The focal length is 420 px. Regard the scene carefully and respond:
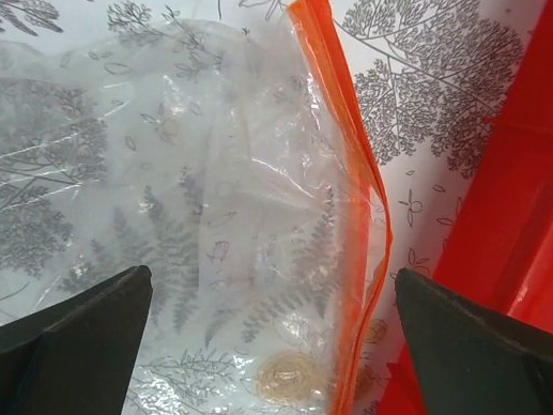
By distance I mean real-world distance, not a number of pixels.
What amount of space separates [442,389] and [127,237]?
156 millimetres

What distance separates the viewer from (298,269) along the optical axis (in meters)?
0.22

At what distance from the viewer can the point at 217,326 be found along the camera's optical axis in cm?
22.8

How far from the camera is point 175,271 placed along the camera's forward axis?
214 mm

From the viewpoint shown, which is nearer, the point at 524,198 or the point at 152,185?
the point at 524,198

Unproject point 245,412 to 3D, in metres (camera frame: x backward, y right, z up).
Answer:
(-0.251, -0.019, -0.126)

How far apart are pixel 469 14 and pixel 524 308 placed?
13.3 centimetres

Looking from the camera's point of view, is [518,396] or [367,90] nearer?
[518,396]

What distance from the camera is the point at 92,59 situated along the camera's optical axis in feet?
0.58

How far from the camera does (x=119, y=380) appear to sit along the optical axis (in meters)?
0.12

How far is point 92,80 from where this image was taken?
180 mm

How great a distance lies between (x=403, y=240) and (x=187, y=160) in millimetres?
122

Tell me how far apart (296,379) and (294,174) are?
127mm

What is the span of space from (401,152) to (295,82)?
0.210ft

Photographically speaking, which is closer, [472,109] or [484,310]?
[484,310]

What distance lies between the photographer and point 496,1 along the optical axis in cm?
19.5

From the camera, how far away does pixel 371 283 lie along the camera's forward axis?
0.23 m

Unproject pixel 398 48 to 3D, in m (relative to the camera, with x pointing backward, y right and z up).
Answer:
(-0.196, 0.056, 0.073)

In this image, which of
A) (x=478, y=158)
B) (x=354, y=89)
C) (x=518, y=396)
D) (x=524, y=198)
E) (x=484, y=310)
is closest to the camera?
(x=518, y=396)

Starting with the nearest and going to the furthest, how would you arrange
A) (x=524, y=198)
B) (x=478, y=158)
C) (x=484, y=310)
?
(x=484, y=310)
(x=524, y=198)
(x=478, y=158)

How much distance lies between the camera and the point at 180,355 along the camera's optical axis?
9.09 inches

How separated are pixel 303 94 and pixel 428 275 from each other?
0.13m

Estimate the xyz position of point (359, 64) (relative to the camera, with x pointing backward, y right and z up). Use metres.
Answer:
(-0.195, 0.038, 0.065)
